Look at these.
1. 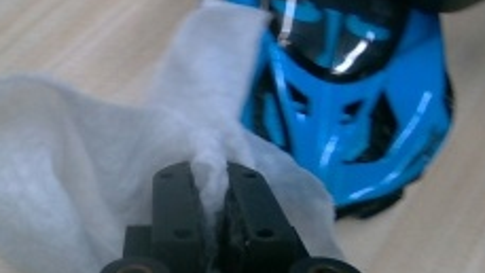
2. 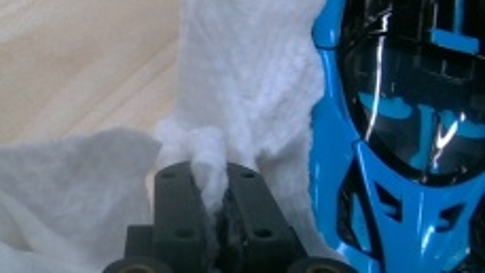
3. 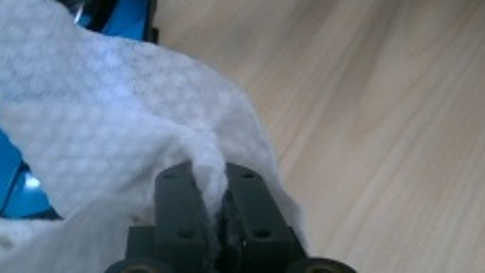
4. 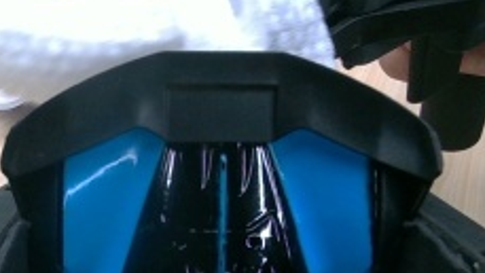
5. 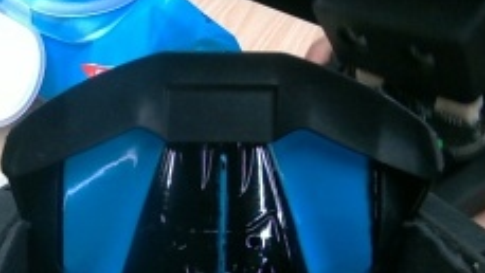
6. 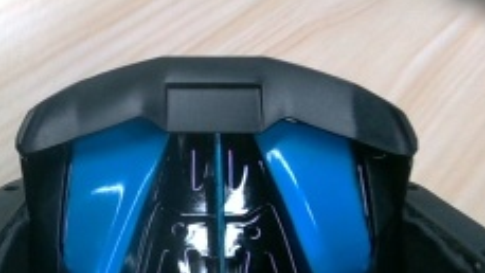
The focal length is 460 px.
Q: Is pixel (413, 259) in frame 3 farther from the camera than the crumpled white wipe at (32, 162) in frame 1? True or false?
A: true
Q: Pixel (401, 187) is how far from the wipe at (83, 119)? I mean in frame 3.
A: roughly 10.4 centimetres
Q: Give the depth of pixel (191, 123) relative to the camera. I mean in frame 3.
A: roughly 9.6 centimetres
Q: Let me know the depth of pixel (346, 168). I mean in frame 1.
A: roughly 11.7 centimetres
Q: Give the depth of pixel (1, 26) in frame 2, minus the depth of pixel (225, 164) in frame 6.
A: 6.1 centimetres
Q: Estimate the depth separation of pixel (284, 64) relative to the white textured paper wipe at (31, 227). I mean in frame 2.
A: roughly 2.0 centimetres
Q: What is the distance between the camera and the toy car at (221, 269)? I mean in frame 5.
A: roughly 7.0 centimetres
